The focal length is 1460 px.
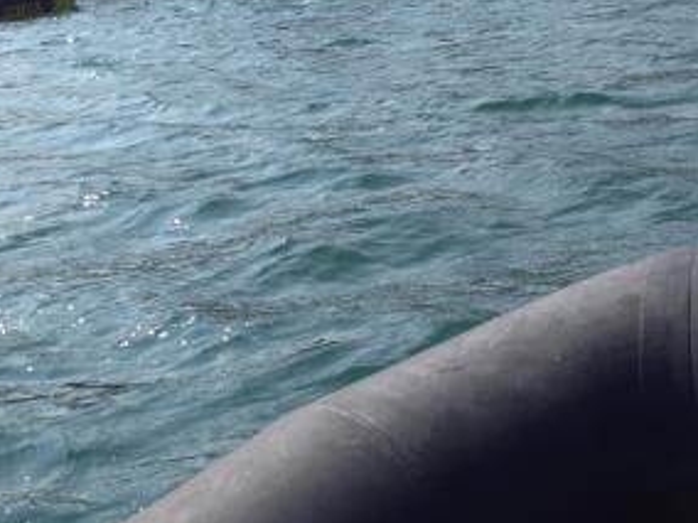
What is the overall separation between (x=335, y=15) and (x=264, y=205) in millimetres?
15822

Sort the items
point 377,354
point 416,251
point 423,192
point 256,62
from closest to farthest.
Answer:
point 377,354, point 416,251, point 423,192, point 256,62

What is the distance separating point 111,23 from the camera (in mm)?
28515

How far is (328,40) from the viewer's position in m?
21.0

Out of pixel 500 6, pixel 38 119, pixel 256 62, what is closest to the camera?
pixel 38 119

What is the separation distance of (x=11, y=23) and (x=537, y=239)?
2402 centimetres

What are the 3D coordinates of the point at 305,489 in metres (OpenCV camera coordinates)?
(-0.07, 0.38, 2.46)

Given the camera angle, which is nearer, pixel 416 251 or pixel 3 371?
pixel 3 371

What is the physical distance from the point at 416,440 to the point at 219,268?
5847mm

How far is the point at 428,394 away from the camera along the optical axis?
268 centimetres

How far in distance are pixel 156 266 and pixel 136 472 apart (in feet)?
10.1

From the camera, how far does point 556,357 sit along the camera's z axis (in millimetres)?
2743

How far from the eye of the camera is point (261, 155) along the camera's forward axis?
39.4ft

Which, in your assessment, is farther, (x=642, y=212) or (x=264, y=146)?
(x=264, y=146)

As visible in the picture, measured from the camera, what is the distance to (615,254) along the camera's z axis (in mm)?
7778

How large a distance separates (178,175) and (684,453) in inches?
354

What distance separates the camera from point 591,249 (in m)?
7.92

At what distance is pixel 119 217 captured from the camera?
32.8ft

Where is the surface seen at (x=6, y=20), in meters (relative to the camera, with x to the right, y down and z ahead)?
(-7.06, -4.96, 30.15)

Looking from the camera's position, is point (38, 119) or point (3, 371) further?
point (38, 119)

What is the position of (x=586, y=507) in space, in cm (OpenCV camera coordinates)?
(44, 45, 269)

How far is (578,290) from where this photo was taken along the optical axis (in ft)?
9.59

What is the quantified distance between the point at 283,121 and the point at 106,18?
56.5ft
